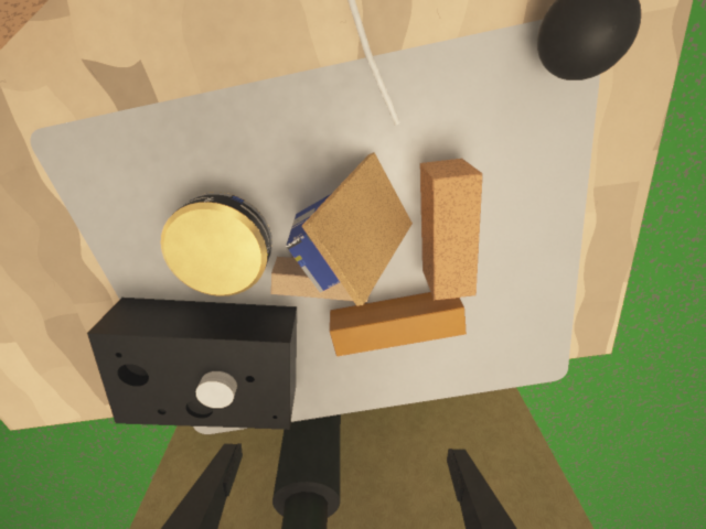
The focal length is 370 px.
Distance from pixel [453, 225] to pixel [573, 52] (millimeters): 127
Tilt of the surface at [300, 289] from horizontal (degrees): 0
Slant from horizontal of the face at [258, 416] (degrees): 0
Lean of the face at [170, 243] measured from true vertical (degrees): 89
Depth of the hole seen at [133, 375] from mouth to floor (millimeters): 14
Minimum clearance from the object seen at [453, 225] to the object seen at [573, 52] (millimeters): 77
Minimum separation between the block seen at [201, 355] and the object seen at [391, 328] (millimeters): 33
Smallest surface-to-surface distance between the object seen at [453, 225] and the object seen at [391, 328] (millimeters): 22
